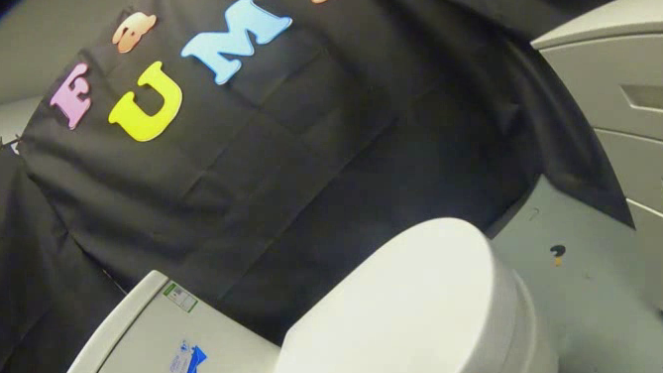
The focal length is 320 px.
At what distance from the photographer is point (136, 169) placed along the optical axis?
1155mm

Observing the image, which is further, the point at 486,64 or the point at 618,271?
the point at 486,64

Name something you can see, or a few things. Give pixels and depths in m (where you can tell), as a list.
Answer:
- cistern (163, 359): 0.398 m
- toilet lid (400, 334)
- bowl (524, 354)
- black cloth wall (336, 147): 1.114 m
- pale grey floor (613, 325): 0.416 m

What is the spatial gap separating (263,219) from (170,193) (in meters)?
0.394

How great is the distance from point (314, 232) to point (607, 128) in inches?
38.19

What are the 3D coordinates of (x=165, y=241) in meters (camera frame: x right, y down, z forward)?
(-0.645, 0.201, 1.128)

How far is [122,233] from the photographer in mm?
1110

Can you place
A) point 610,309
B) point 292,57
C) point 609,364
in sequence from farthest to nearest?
point 292,57, point 610,309, point 609,364

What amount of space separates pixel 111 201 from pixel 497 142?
153.0 cm

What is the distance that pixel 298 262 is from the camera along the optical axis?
112.1 cm

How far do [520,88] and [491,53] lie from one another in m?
0.180

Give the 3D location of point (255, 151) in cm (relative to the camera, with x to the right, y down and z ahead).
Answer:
(-27.1, -15.1, 113.6)

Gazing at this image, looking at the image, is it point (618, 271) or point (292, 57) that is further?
point (292, 57)

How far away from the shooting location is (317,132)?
1.120m

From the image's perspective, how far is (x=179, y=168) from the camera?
115.3 cm

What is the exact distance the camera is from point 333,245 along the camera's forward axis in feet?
3.657

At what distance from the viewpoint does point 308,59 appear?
1.124 metres

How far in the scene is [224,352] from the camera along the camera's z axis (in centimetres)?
48.5
